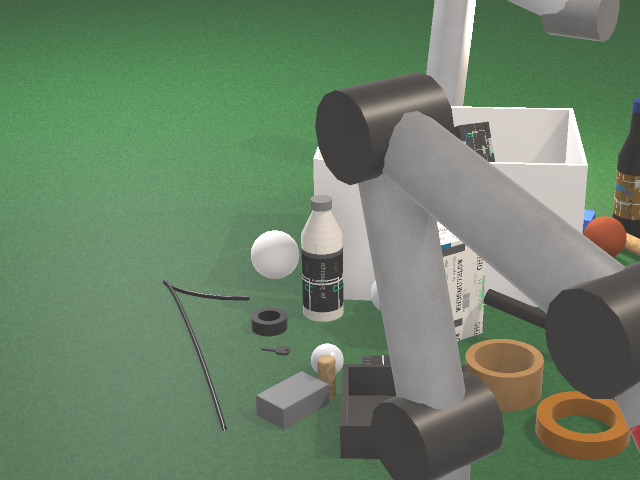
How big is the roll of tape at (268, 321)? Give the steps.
Real size ≈ 5.0 cm
Edge pixels: (251, 321), (287, 321)
Apparent size = 287 - 251 = 36 px
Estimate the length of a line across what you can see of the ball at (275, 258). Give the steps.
Real size ≈ 7.1 cm
Edge pixels: (275, 231), (275, 278)
Apparent size = 278 - 231 = 47 px
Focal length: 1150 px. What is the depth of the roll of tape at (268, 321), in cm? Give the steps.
Distance from the camera = focal length · real size / apparent size = 1150 · 5.0 / 36 = 159.7 cm
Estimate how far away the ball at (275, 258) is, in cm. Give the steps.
Distance from the camera = focal length · real size / apparent size = 1150 · 7.1 / 47 = 173.7 cm
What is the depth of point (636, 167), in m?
1.82
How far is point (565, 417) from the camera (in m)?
1.40
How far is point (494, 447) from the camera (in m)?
1.09
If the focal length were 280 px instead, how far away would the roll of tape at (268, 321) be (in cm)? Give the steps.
Distance from the camera = focal length · real size / apparent size = 280 · 5.0 / 36 = 38.9 cm
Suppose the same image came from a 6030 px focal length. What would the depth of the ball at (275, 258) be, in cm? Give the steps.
Distance from the camera = focal length · real size / apparent size = 6030 · 7.1 / 47 = 910.9 cm
